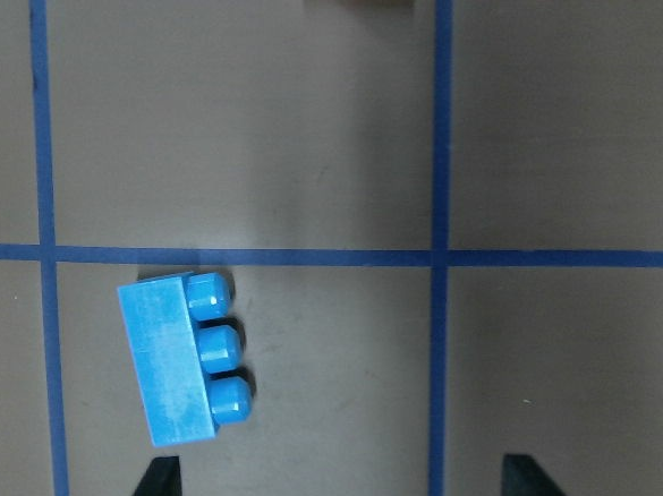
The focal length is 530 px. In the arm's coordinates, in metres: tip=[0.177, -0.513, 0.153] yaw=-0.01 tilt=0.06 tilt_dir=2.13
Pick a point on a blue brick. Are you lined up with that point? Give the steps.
Blue brick: pixel (170, 364)
Going straight down, the gripper lands at: (333, 349)
Offset right in the picture ~ -0.092 m
Offset up in the picture ~ 0.001 m
Picture right, in the arm's axes = (cos(yaw), sin(yaw)) = (cos(-0.01), sin(-0.01)) = (1.000, -0.010)
Picture up, in the arm's axes = (-sin(yaw), cos(yaw)) = (0.010, 1.000)
Move = offset right * picture right + offset up * picture up = -0.092 * (1.000, -0.010) + 0.001 * (0.010, 1.000) = (-0.092, 0.002) m
Target = tip + move = (0.177, -0.513) + (-0.092, 0.002) = (0.085, -0.511) m
Distance to move = sqrt((-0.092)**2 + 0.002**2) = 0.092 m
Lined up (within 0.02 m)? 0.092 >= 0.02, so no
